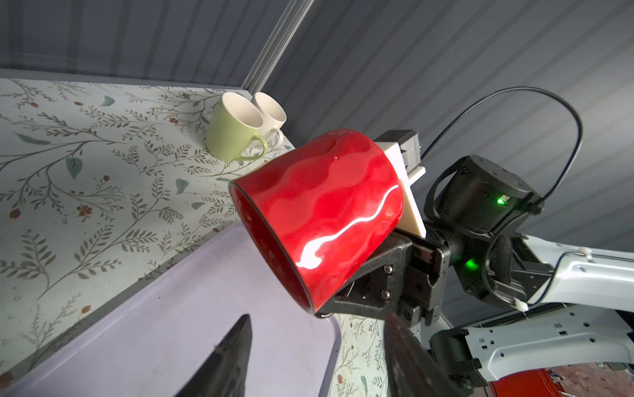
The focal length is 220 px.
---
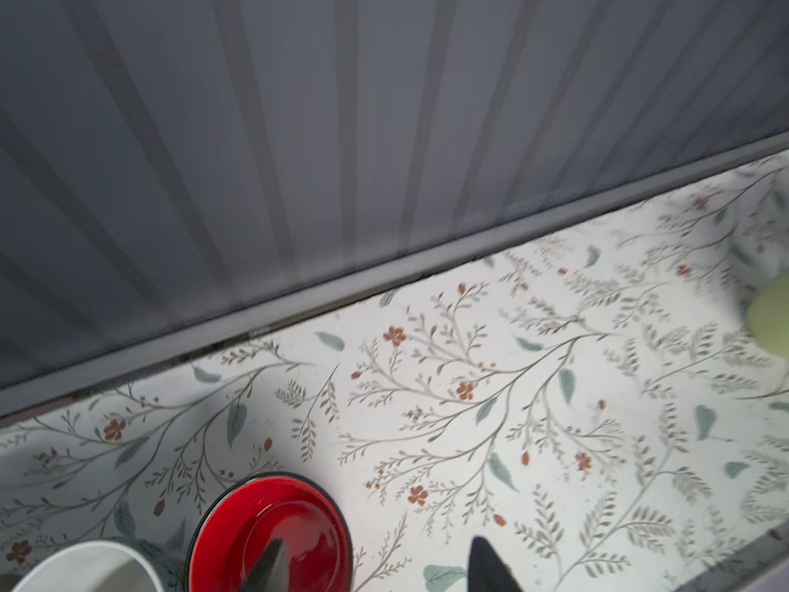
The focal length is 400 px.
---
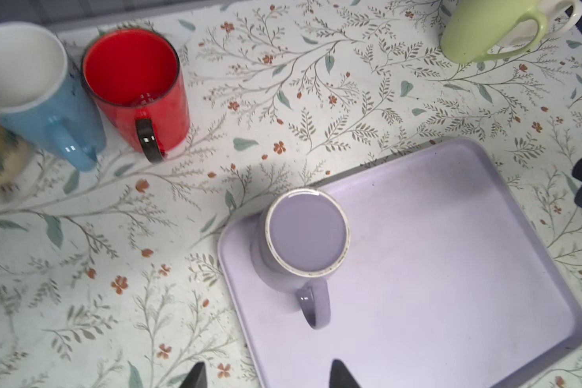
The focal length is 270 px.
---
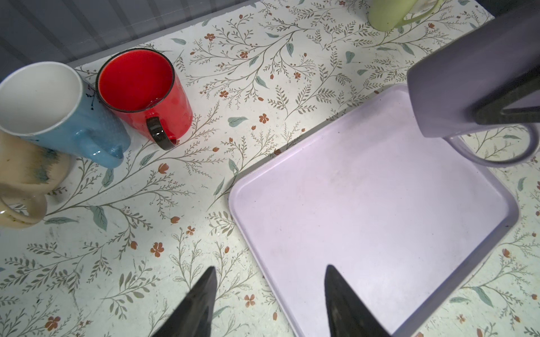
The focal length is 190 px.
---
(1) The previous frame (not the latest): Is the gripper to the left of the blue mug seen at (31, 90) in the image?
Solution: no
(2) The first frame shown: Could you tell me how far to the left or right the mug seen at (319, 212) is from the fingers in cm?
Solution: right by 0.2 centimeters
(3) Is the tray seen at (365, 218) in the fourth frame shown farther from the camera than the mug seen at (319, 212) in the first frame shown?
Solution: yes
